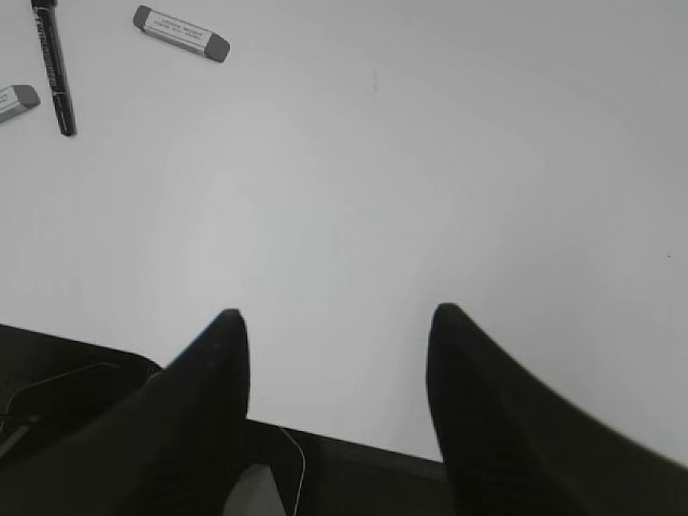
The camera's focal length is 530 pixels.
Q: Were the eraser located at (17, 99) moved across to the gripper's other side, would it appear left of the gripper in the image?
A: No.
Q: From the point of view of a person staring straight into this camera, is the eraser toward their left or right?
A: Right.
